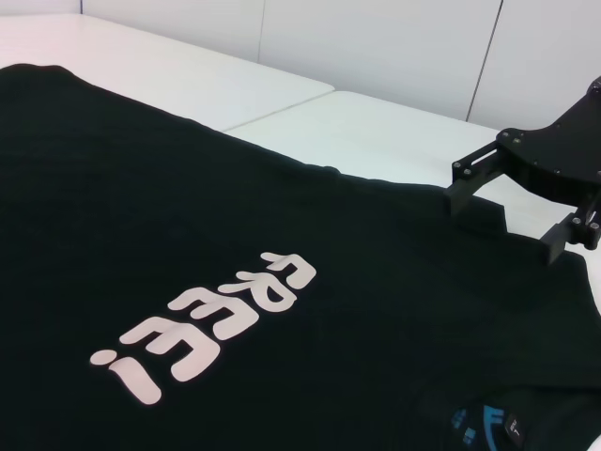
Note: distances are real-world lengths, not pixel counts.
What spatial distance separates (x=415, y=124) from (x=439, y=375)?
514 mm

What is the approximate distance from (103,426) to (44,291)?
11.5cm

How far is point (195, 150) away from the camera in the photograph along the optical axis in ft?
1.870

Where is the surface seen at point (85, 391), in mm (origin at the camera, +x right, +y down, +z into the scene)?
(-101, 79, 280)

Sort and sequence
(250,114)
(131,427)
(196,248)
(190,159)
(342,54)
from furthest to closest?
(342,54), (250,114), (190,159), (196,248), (131,427)

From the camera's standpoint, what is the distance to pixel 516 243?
0.485 m

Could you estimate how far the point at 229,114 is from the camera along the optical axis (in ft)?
2.302

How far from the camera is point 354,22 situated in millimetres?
864

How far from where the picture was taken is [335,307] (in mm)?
374

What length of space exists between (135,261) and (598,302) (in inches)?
13.34

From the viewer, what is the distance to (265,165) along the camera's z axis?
56.0cm

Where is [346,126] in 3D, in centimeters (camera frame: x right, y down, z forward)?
(6.7, -13.1, 73.1)

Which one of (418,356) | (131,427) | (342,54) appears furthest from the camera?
(342,54)

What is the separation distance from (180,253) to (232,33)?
65.0 cm

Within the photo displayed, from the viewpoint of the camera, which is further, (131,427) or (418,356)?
(418,356)

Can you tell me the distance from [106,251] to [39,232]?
0.051 m

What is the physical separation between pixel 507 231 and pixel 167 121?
14.48 inches

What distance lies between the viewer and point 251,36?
0.945m

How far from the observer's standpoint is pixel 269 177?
0.540 meters

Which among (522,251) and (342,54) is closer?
(522,251)

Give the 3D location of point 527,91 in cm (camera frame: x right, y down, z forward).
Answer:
(32.3, -19.1, 80.0)

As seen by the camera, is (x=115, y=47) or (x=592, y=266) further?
(x=115, y=47)

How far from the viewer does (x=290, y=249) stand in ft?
1.414
